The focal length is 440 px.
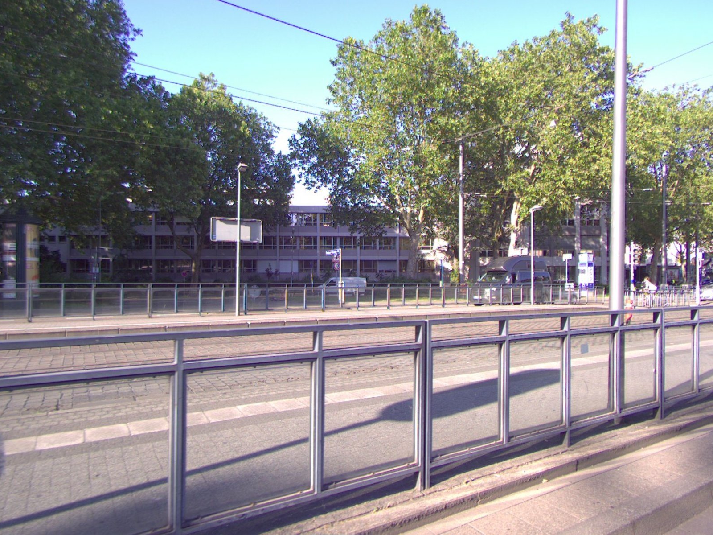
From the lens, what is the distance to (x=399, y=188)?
31784mm

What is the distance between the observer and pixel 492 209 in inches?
1831

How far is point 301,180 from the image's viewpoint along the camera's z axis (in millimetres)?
37272

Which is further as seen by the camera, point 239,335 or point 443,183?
point 443,183

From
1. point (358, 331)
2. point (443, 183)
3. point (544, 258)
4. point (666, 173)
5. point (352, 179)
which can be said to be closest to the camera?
point (358, 331)

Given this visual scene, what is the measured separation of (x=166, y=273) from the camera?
5507 cm

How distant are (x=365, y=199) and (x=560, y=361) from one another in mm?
28559

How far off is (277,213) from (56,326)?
45.3 metres

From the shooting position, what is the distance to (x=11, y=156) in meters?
19.0

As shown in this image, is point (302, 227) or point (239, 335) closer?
point (239, 335)

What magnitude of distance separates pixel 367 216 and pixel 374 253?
76.4 feet

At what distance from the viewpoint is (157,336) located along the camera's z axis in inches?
388

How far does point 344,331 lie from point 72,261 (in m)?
57.8

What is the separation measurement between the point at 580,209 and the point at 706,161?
14219mm

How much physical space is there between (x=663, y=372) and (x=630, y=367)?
37cm

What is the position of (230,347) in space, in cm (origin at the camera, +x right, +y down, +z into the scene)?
(-263, 159, 900)

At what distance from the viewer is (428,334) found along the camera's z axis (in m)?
11.4

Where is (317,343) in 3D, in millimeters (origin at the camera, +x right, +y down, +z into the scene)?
(-869, 1614, 9591)

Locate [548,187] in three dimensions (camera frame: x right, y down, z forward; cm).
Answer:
(1409, -563, 3312)

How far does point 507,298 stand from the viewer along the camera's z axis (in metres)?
20.9

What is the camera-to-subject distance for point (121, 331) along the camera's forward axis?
943cm

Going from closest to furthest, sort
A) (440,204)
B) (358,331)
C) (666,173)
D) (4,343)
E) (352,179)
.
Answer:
(4,343)
(358,331)
(352,179)
(440,204)
(666,173)

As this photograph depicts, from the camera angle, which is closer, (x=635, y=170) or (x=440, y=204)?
(x=440, y=204)
